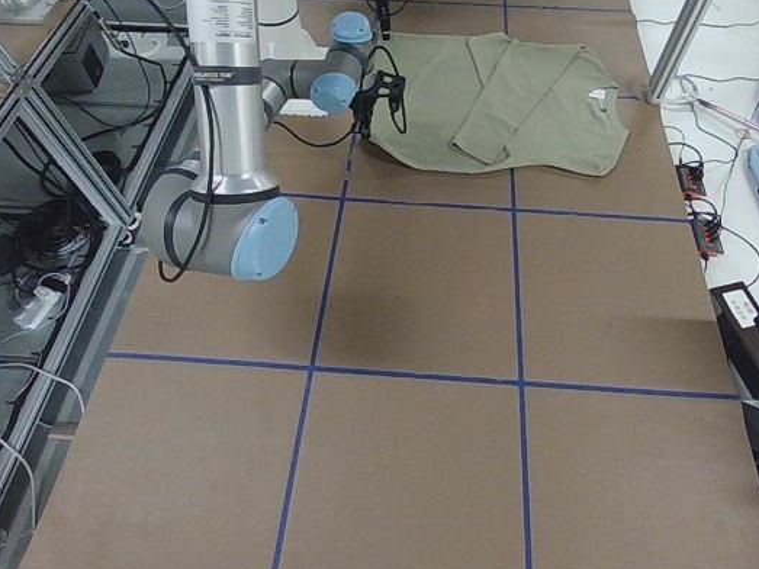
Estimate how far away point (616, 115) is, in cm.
141.5
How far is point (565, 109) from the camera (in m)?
1.423
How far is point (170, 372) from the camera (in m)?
1.020
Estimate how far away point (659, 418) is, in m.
0.970
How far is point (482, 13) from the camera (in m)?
1.684
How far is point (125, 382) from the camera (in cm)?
100.7
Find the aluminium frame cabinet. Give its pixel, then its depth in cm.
(60, 185), 207.9 cm
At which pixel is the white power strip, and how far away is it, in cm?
(38, 309), 186.2 cm
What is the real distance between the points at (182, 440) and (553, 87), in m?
1.214
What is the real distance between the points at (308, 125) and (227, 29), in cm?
75.0
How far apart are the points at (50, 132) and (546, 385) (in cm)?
164.7
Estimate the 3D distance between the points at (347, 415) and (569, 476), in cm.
39.9
